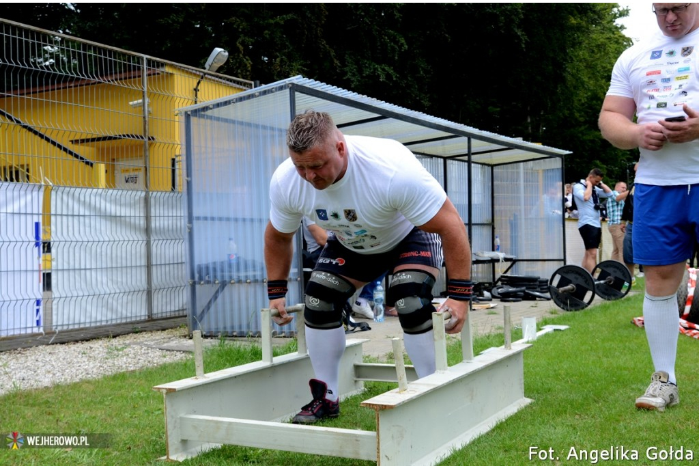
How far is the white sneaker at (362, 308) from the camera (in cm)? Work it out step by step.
Opposite edges: (362, 298), (362, 318)
Physical span across the line of sight ≈ 25.4 cm
Span in the image = 318 − 298 = 20 px
Focal length ≈ 690 px
Distance = focal length × physical span / span in the image = 690 × 25.4 / 20 = 876.3 cm
